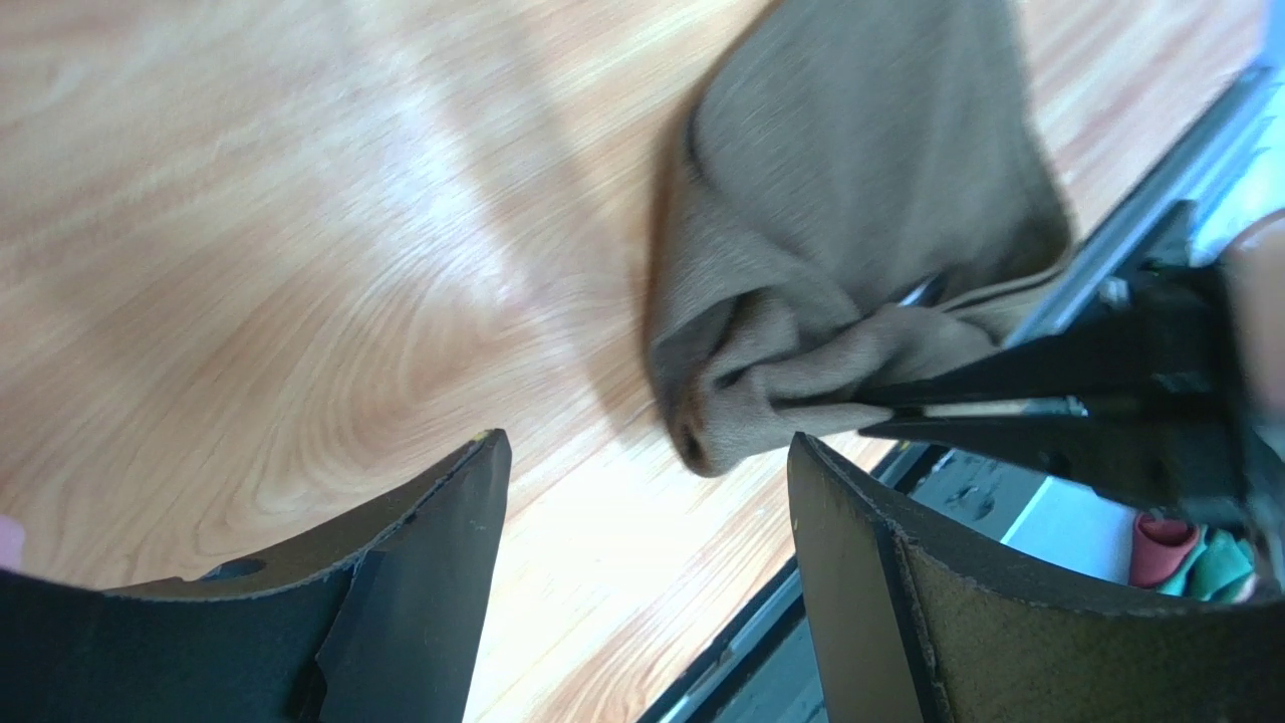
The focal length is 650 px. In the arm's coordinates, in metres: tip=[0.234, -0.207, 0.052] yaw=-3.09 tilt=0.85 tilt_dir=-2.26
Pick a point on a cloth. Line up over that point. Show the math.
Cloth: at (863, 184)
Going straight down, the gripper lands at: (546, 394)
Error right in the image: about 0.139 m
Error up in the image: about 0.058 m
Image right, in the arm's axes = (cos(yaw), sin(yaw)) = (cos(-3.09), sin(-3.09)) = (-0.999, -0.052)
Image up, in the arm's axes = (-sin(yaw), cos(yaw)) = (0.052, -0.999)
Move = error right * image right + error up * image up = 0.139 * (-0.999, -0.052) + 0.058 * (0.052, -0.999) = (-0.136, -0.065) m
Target = tip + move = (0.234, -0.207) + (-0.136, -0.065) = (0.098, -0.272) m
Length of the move = sqrt((-0.136)^2 + (-0.065)^2) = 0.151 m
Already lined up (within 0.02 m)? 0.151 >= 0.02, so no
